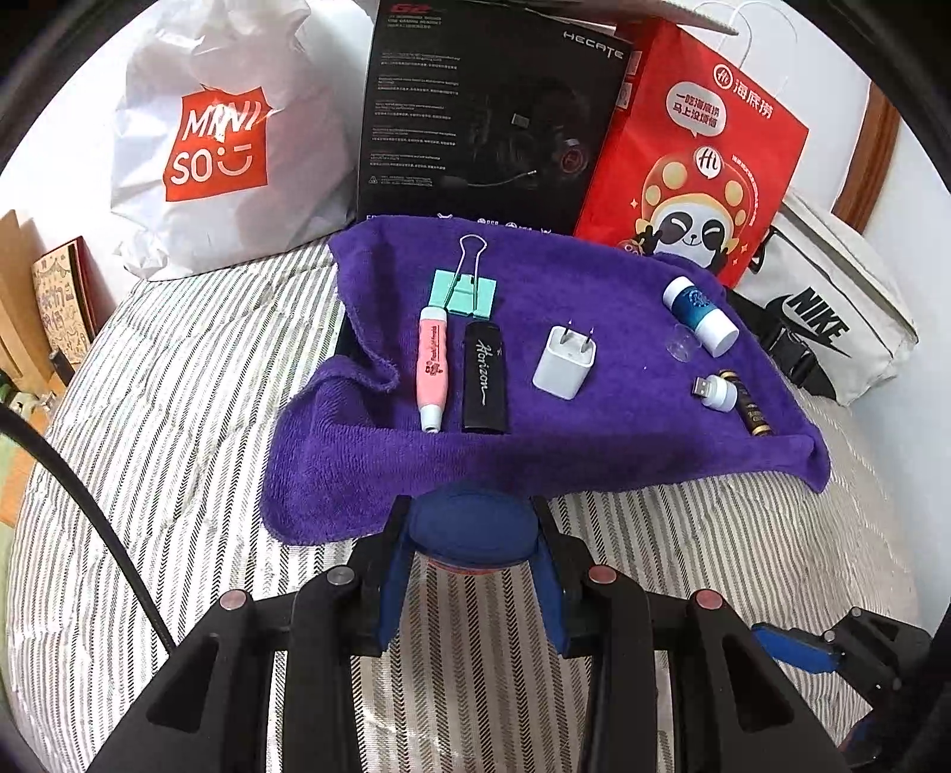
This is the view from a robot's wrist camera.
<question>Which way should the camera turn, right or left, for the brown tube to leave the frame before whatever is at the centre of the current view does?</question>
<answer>left</answer>
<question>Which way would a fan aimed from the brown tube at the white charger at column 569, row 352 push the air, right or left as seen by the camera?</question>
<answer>left</answer>
